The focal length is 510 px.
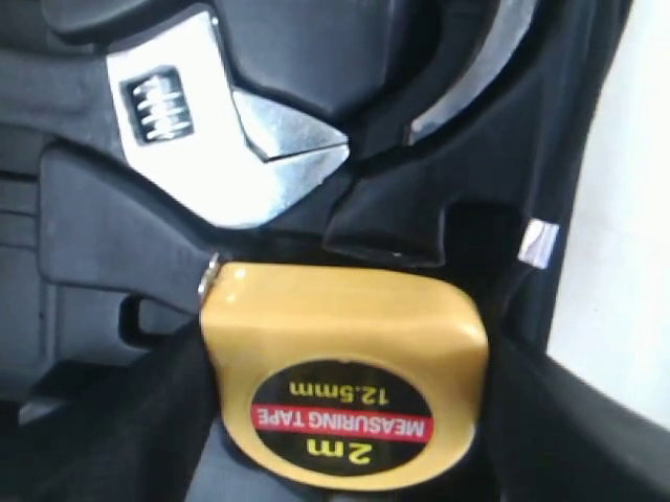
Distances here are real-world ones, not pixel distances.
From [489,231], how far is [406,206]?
21mm

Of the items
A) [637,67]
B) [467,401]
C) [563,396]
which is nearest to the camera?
[563,396]

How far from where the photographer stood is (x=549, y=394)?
97 millimetres

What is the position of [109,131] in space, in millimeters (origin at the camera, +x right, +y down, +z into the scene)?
(-54, -24, 125)

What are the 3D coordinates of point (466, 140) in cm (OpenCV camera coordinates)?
(3.1, -2.1, 12.0)

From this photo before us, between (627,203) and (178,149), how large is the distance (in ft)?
0.401

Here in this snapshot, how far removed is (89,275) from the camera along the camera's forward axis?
130mm

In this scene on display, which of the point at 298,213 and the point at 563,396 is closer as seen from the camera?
the point at 563,396

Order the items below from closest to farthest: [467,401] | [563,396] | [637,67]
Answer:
[563,396], [467,401], [637,67]

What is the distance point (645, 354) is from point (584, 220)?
0.045 metres

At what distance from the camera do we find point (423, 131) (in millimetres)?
116

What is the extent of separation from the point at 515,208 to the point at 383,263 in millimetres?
33

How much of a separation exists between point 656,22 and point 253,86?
107mm

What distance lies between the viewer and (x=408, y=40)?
124 millimetres

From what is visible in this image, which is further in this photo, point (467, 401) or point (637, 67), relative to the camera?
point (637, 67)

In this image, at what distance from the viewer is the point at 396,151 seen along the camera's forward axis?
0.406 ft

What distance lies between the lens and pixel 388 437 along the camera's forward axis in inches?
4.71

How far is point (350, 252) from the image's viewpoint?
12.7 cm

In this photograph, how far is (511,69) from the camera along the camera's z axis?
117 mm

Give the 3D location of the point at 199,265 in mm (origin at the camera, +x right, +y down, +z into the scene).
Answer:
(-33, 8, 127)

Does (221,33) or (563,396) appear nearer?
(563,396)

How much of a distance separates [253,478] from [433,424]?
5.0cm

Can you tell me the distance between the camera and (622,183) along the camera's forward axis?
145 mm
